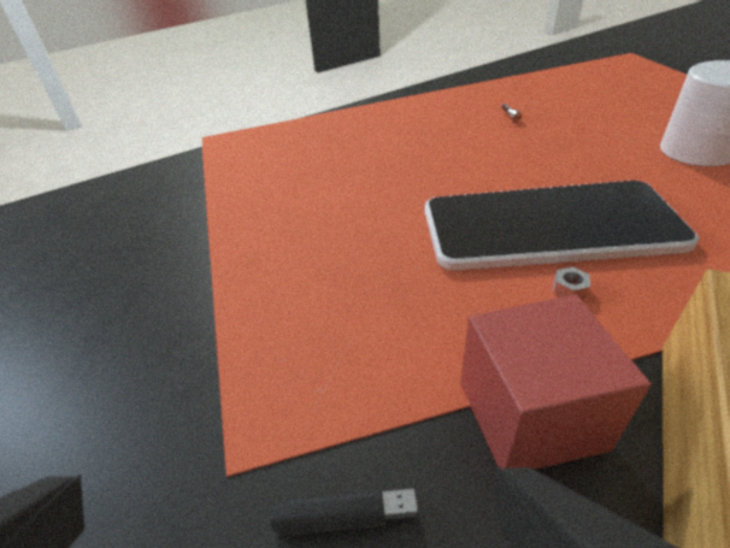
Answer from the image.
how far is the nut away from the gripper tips 0.209 metres in a straight line.
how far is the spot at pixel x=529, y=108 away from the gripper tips 0.422 metres in a straight line.
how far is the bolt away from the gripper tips 0.389 metres in a straight line.
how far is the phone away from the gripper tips 0.241 metres in a straight line.
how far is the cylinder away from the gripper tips 0.362 metres in a straight line.
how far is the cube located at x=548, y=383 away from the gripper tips 0.100 metres in a straight line.
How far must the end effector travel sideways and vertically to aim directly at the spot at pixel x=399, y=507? Translate 0.032 metres to the right and 0.042 metres down.
